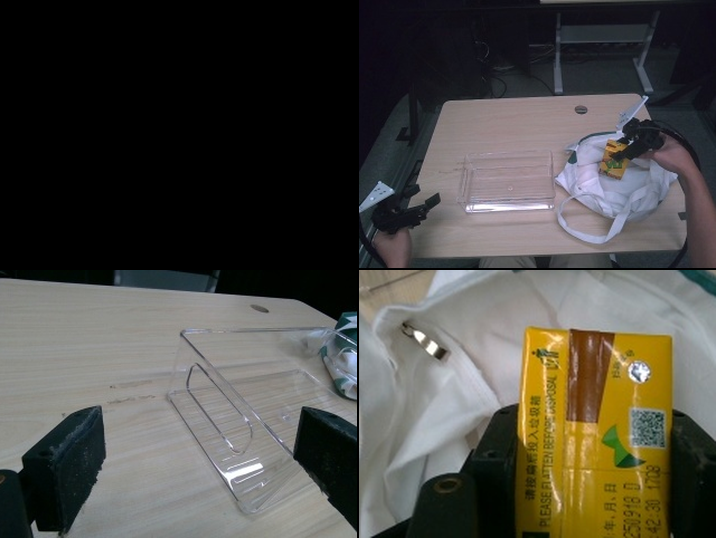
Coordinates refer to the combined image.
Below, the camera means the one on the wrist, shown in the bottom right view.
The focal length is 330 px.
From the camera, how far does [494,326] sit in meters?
0.224

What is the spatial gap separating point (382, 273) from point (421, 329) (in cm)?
7.7

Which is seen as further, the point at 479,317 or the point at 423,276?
the point at 423,276

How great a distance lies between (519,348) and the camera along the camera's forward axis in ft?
0.705

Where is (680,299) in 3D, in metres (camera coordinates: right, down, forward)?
(0.085, -0.062, 0.190)

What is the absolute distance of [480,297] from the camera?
222 mm

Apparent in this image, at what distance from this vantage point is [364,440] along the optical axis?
170 millimetres

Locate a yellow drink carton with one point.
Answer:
(595,450)

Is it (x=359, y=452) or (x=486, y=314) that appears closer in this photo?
(x=359, y=452)

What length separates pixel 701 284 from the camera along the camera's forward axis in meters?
0.175

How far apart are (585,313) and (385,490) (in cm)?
15.9

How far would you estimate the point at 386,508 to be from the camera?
0.654 ft

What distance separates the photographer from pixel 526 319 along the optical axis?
22.8 cm

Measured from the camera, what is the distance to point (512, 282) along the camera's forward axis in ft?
0.734

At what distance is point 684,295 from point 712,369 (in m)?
0.047

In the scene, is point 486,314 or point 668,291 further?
point 486,314

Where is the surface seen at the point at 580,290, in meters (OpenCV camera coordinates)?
(0.027, -0.069, 0.200)

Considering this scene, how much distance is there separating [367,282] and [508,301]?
0.371 feet
